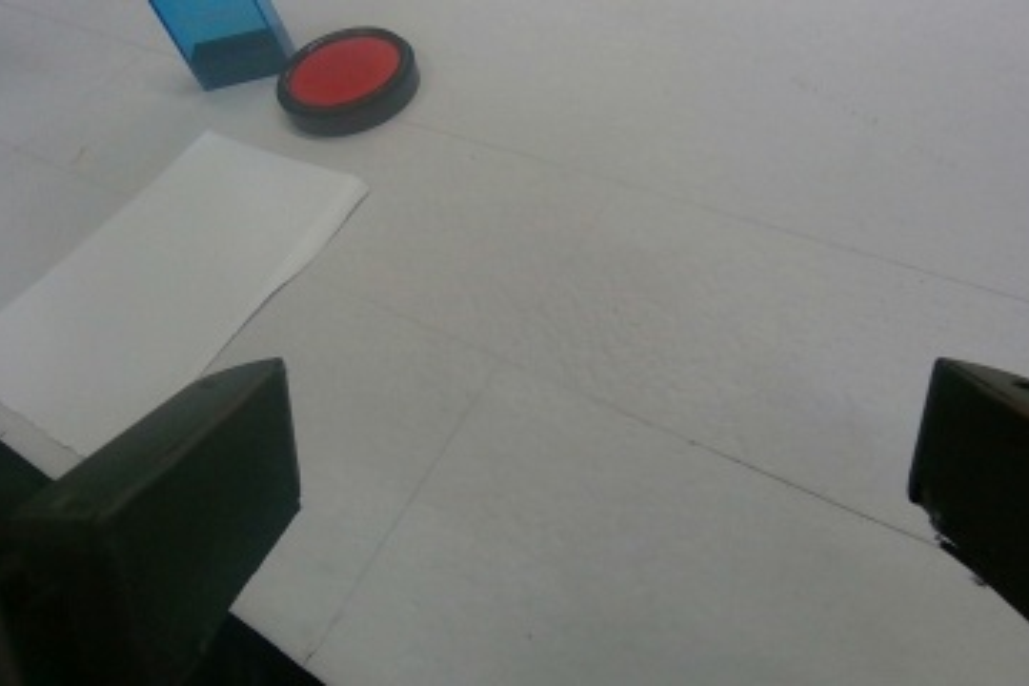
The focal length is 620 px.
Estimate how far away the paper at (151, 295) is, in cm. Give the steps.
Real size ≈ 14.8 cm
Endpoints: (18, 410), (307, 163)
Apparent size = sqrt((307 - 18)^2 + (410 - 163)^2) = 380 px
Depth = focal length * real size / apparent size = 620 * 14.8 / 380 = 24.1 cm
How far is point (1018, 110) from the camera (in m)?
0.243
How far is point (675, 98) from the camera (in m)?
0.274
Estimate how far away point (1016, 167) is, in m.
0.228
